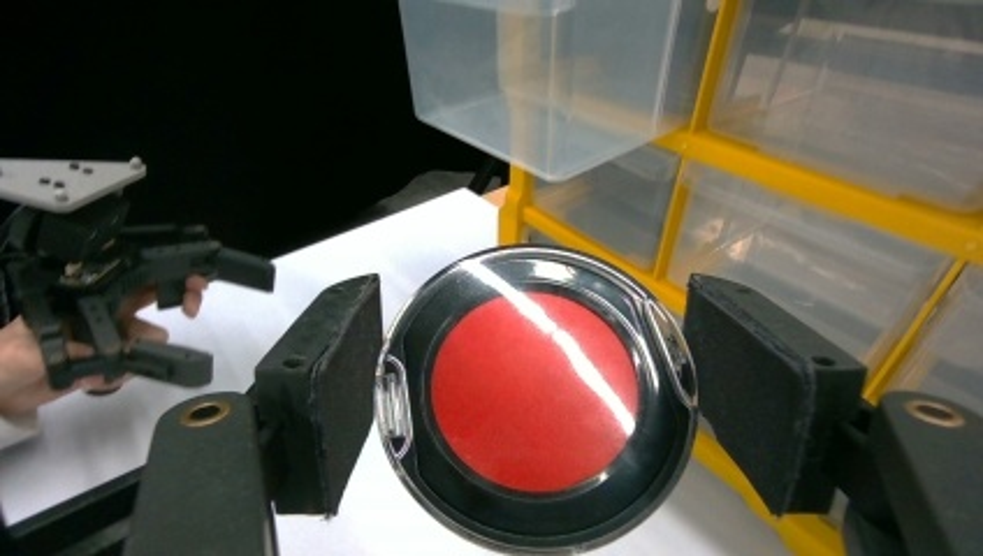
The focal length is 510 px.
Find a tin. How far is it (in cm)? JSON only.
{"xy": [534, 392], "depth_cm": 8.2}
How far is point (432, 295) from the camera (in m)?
0.09
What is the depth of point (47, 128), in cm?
103.9
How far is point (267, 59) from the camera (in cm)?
121.9
